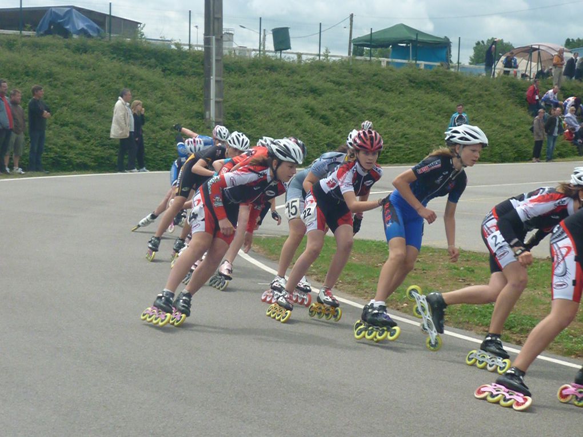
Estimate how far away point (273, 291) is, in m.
9.414
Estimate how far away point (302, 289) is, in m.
9.617
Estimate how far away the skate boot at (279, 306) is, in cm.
875.8
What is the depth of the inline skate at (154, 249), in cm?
1215.6
